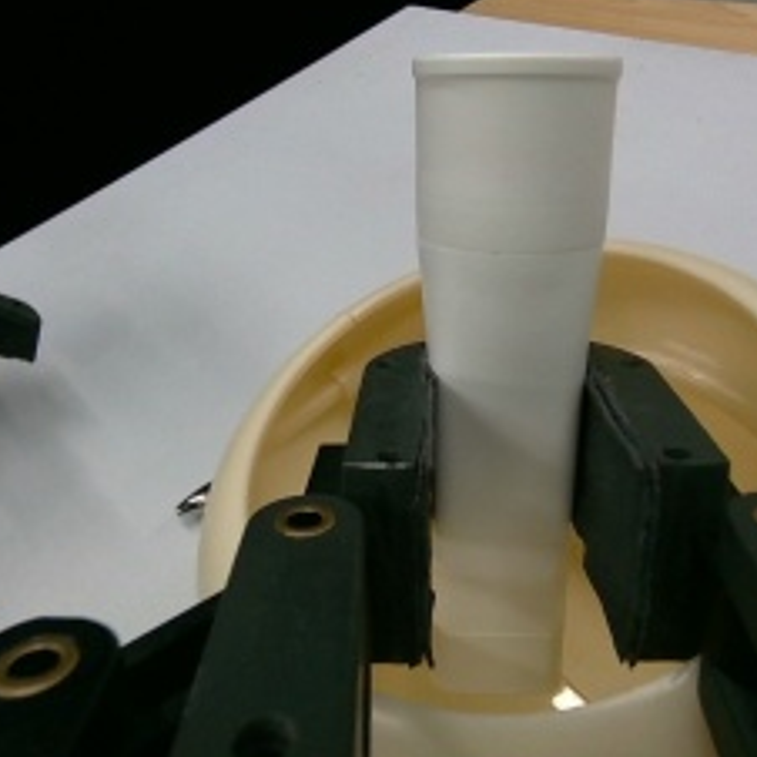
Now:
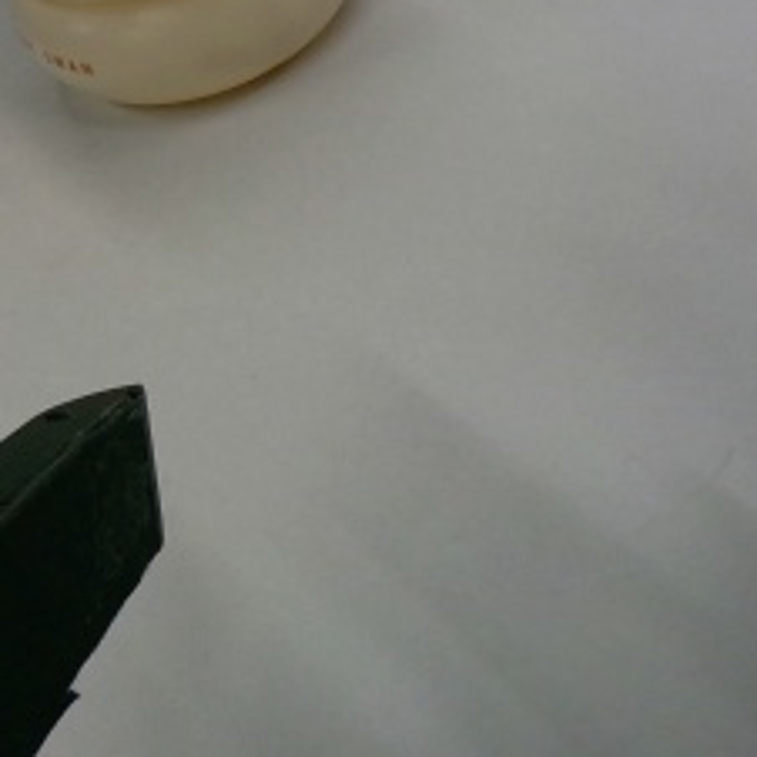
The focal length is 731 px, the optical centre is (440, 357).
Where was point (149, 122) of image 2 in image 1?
out of view
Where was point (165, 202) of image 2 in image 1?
out of view
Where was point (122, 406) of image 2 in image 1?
on the gripper
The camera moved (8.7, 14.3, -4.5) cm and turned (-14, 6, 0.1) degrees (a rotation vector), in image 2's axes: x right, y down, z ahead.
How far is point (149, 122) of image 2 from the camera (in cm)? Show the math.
Same point in image 1: out of view, so can't triangulate
Depth by eye ≈ 20.6 cm
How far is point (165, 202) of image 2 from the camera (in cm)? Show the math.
Same point in image 1: out of view, so can't triangulate
Depth by eye ≈ 18.7 cm
